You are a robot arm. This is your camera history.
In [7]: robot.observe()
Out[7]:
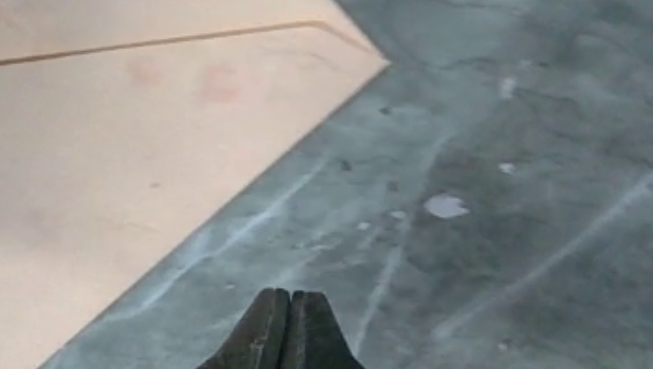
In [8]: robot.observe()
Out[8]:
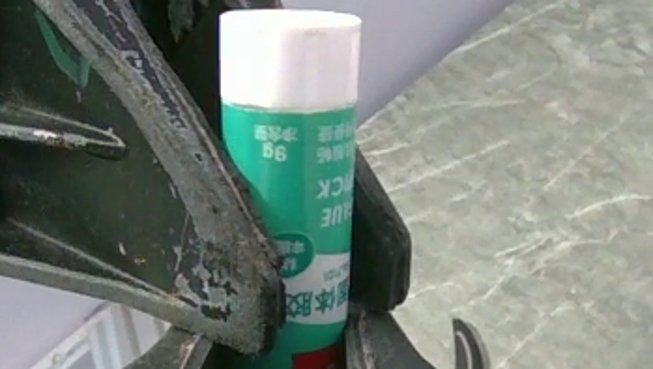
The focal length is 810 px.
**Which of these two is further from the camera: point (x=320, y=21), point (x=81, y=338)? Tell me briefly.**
Point (x=81, y=338), by depth.

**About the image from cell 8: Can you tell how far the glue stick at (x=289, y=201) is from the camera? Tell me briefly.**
11.1 cm or so.

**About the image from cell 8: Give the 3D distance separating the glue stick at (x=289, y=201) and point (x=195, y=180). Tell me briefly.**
About 1.5 cm apart.

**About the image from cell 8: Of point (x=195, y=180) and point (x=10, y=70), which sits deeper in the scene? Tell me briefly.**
Point (x=10, y=70).

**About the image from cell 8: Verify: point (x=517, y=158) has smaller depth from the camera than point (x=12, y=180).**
No

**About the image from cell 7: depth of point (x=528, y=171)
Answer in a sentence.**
The depth is 17.4 cm.

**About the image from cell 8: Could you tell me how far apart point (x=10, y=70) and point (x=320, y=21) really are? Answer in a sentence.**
That's roughly 6.5 cm.

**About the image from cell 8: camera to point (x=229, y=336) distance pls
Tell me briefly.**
Estimated at 12.0 cm.

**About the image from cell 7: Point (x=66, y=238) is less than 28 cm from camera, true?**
Yes

